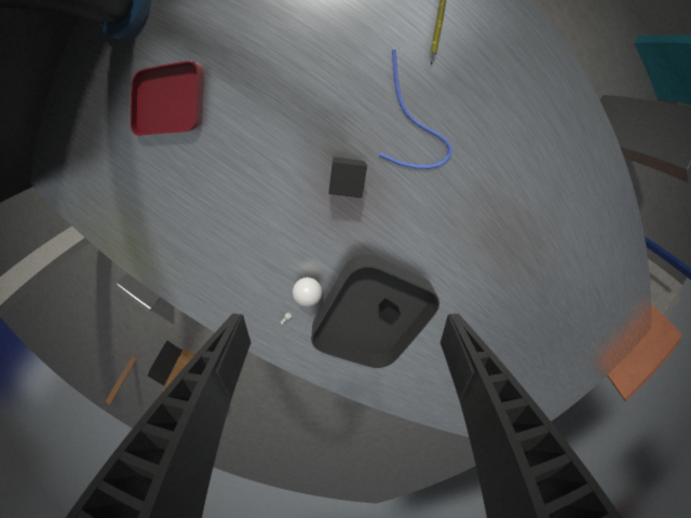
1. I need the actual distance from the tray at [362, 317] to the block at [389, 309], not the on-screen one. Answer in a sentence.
The estimated distance from the block at [389, 309] to the tray at [362, 317] is 5.6 cm.
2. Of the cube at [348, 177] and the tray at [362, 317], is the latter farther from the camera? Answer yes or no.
yes
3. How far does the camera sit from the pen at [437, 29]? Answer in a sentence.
The pen at [437, 29] appears at a camera distance of 24.8 cm.
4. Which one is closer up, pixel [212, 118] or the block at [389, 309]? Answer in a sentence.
In this photo, of pixel [212, 118] and the block at [389, 309], the one closer to the camera is pixel [212, 118].
